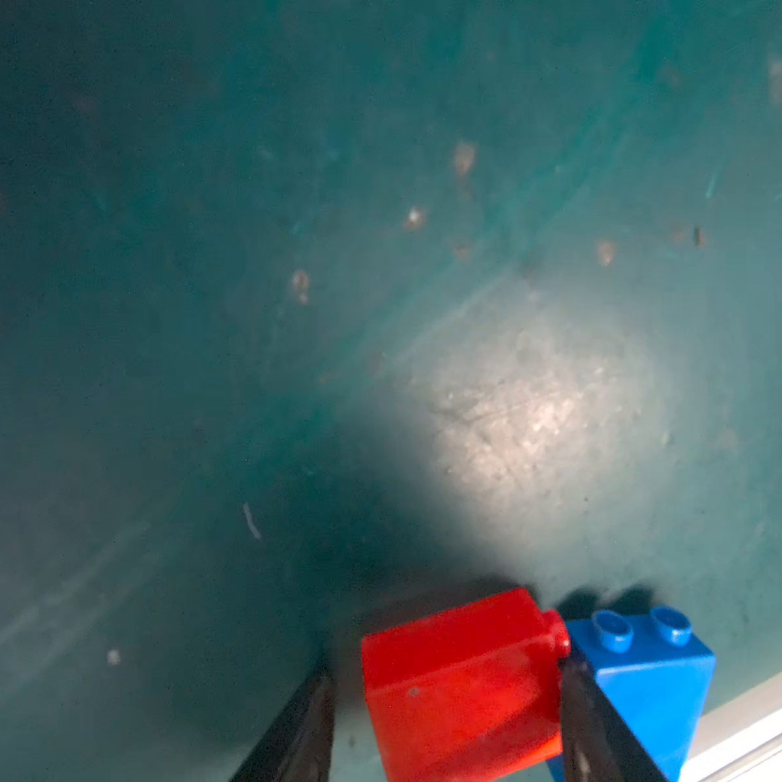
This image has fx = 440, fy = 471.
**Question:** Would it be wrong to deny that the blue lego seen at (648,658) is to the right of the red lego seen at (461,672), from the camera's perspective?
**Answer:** Yes.

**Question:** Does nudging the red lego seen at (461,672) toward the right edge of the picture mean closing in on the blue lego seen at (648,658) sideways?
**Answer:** Yes.

